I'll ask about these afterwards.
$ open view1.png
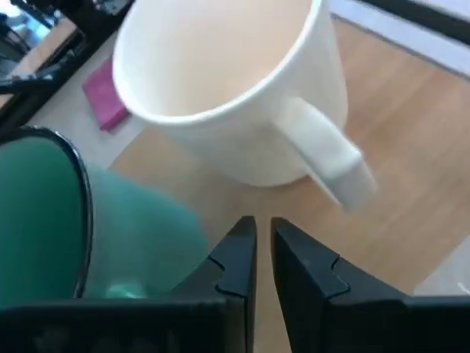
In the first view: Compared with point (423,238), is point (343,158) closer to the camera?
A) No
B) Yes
B
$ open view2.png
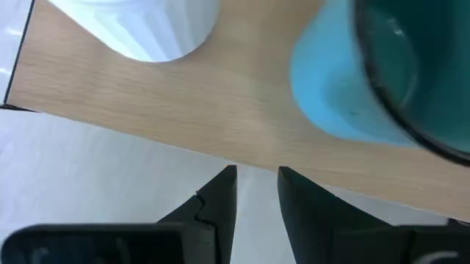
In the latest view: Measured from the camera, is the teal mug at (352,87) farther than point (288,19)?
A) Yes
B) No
B
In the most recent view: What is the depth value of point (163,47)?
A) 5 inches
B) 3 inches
A
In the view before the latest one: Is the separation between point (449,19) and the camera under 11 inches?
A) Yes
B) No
A
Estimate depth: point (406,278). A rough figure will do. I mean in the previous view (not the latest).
5 inches
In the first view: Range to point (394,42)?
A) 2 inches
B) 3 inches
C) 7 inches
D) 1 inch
C
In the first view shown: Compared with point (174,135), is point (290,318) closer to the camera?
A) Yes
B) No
A
